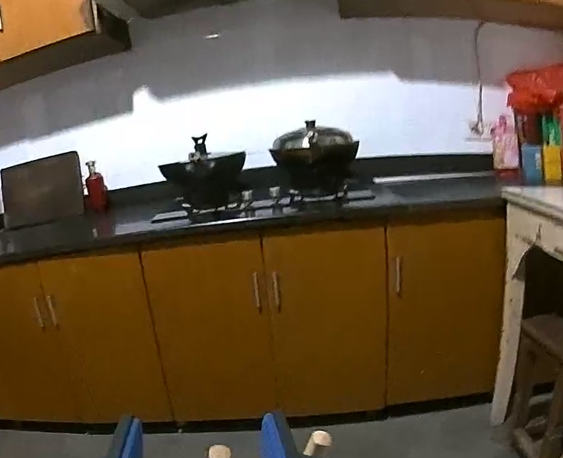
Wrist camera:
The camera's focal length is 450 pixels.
which is deeper the point at (x=38, y=374) or the point at (x=67, y=82)
the point at (x=67, y=82)
Estimate how far from the lens the point at (x=26, y=288) is.
roughly 1.36 meters
Need depth of the point at (x=480, y=397) from the camera.
roughly 1.53 meters
How far is the point at (x=10, y=33) from where the picture was taken?
roughly 1.37 meters
How far is the point at (x=10, y=33) away from the point at (x=38, y=374)?
roughly 1.32 meters
